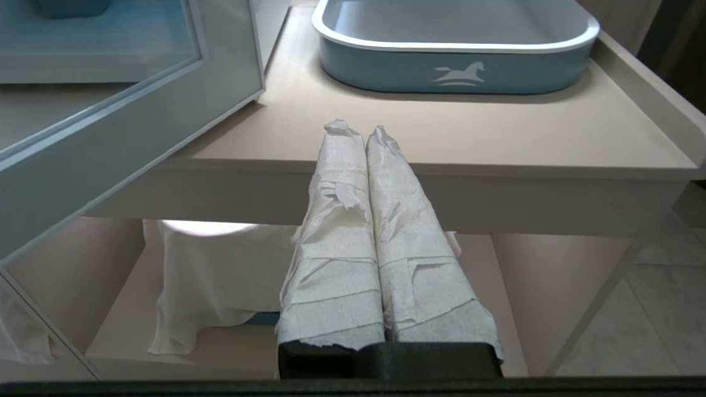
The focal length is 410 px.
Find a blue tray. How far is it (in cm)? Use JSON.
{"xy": [458, 64], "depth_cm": 45.5}
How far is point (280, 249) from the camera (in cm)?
68.1
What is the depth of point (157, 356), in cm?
77.1
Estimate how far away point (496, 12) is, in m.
0.67
